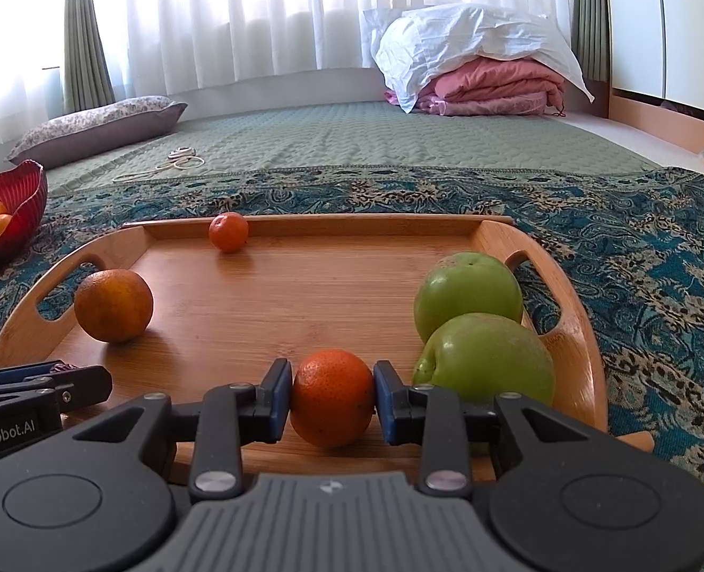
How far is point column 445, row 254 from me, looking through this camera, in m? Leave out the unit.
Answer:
0.312
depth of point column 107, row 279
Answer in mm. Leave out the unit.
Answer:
199
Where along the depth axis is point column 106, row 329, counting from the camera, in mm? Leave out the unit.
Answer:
199
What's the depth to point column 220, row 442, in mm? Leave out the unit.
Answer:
69
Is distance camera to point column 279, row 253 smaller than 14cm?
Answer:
No.
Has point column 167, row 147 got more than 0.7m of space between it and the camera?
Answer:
Yes.
